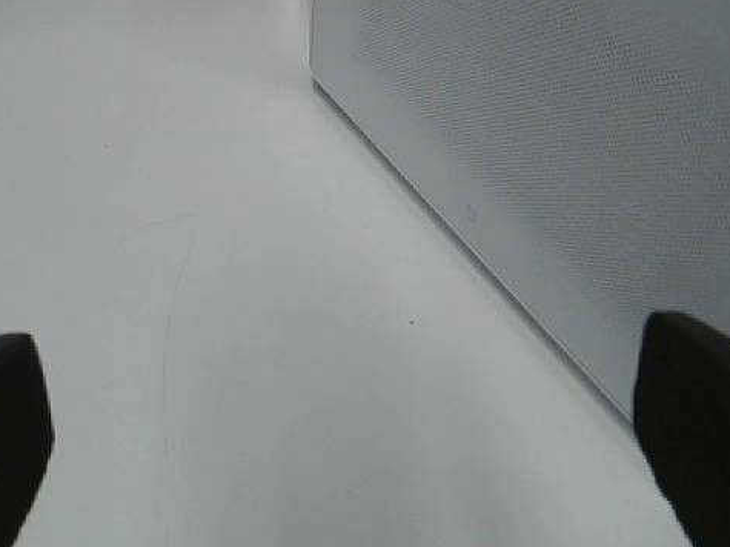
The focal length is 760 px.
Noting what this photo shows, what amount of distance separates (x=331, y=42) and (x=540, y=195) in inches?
7.65

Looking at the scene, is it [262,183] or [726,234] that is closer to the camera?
[726,234]

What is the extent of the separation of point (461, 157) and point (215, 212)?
152 millimetres

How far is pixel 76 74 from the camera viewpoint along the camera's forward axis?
0.521 metres

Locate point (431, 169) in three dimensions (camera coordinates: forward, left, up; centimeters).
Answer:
(45.3, -4.0, 6.2)

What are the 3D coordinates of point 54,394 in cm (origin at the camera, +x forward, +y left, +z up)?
(37.8, 15.3, -5.9)

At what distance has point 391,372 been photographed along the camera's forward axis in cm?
40.3

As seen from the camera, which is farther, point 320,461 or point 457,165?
point 457,165

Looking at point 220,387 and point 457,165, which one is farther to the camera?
point 457,165

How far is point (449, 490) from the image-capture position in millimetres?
369

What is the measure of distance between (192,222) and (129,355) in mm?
94

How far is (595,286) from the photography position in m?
0.371

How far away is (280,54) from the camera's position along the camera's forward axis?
0.555m

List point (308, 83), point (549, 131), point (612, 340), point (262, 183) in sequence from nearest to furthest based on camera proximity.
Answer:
point (549, 131) < point (612, 340) < point (262, 183) < point (308, 83)

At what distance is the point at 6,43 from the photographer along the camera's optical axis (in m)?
0.536

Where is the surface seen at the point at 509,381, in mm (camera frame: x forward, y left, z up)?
(407, -76, -57)

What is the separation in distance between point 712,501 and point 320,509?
270 mm

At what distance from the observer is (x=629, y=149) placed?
316 mm

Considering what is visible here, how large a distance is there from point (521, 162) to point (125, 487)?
0.243m

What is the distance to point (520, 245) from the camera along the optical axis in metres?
0.409

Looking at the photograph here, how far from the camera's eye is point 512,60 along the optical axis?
35.1 cm

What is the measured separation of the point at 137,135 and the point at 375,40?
0.557 feet

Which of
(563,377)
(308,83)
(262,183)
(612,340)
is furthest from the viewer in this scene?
(308,83)
